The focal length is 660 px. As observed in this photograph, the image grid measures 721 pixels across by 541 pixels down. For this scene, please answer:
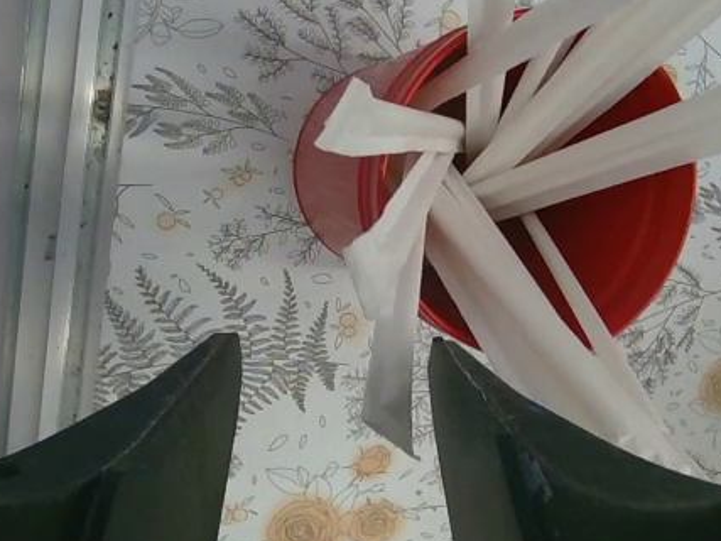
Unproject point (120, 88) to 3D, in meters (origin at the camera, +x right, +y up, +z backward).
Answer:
(-0.113, 0.085, -0.308)

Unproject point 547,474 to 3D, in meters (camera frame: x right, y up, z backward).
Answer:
(0.021, -0.023, -0.074)

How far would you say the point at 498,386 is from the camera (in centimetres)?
11.0

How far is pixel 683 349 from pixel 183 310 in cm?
30.0

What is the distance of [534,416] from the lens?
9.6 cm

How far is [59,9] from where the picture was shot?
12.67 inches

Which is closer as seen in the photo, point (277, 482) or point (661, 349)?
point (277, 482)

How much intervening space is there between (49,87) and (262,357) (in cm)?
17.3

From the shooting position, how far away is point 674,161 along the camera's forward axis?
0.209 meters

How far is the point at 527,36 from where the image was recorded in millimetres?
159

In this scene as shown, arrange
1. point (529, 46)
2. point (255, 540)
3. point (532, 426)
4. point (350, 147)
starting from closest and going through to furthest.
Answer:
point (532, 426) → point (350, 147) → point (529, 46) → point (255, 540)

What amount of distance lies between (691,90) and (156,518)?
388 millimetres

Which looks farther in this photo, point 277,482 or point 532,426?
point 277,482

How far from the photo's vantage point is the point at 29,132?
1.077ft

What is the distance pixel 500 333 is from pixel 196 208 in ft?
0.594

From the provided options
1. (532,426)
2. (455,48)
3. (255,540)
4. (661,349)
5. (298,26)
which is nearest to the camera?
(532,426)

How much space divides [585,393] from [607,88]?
9.5 cm

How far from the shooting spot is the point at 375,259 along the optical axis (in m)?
0.129

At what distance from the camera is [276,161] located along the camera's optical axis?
328 mm

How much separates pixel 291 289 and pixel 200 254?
0.050 meters

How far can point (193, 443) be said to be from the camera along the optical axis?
10.2cm

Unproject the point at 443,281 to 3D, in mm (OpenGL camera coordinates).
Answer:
(27, -4, -219)

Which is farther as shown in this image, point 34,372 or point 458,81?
point 34,372
